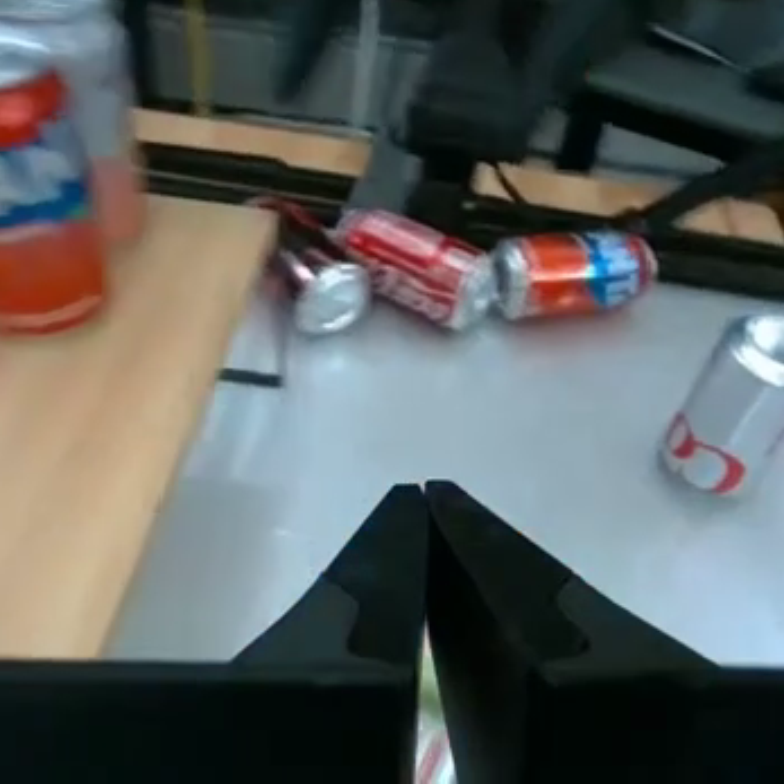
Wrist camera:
If a spotlight sweeping sideways lit the Coca-Cola can at pixel (771, 373) first and then the red can at pixel (428, 267), which way was it moving, left or right? Answer: Left
To start with the leftmost of the two items in the image, which should the arm pick up, the red can at pixel (428, 267) or the Coca-Cola can at pixel (771, 373)? Answer: The red can
